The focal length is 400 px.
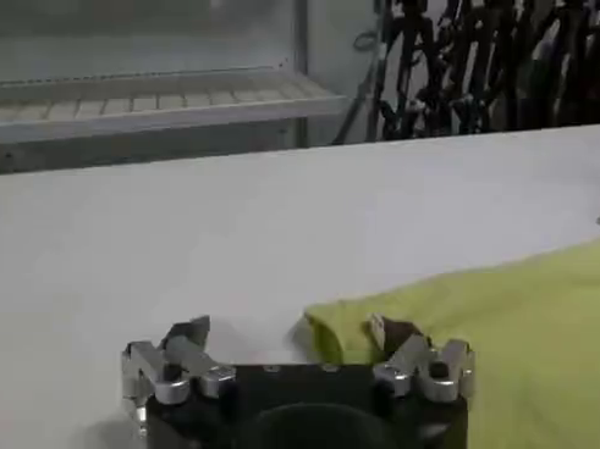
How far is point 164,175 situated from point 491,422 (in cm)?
33.9

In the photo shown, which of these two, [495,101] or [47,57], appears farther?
[495,101]

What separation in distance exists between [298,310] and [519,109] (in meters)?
1.436

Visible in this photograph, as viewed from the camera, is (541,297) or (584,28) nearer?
(541,297)

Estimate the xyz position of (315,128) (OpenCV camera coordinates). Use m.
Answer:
(0.052, -0.332, 1.414)

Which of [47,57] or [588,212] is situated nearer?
[588,212]

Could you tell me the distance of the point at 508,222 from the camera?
0.336m

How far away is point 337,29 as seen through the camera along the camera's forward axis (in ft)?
3.981

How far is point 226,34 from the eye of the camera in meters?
1.136

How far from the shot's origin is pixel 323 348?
0.702 ft

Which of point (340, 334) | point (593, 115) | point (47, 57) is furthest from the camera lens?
point (593, 115)

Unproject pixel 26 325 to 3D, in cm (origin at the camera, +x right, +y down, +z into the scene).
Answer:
(-15.6, 5.8, 21.7)

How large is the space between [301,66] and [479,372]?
3.774 ft

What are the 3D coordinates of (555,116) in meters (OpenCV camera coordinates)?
(0.755, -0.321, 1.256)

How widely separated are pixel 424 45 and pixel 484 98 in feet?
1.644

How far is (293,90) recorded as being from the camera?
1006 mm

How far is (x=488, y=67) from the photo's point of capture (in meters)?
1.361

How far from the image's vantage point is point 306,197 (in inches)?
14.51

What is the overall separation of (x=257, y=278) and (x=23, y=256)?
170mm

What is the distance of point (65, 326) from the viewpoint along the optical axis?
21.7 centimetres

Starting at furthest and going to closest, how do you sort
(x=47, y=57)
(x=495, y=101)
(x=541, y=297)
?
(x=495, y=101), (x=47, y=57), (x=541, y=297)

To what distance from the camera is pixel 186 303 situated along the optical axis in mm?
239

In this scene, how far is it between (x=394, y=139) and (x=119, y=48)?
792mm
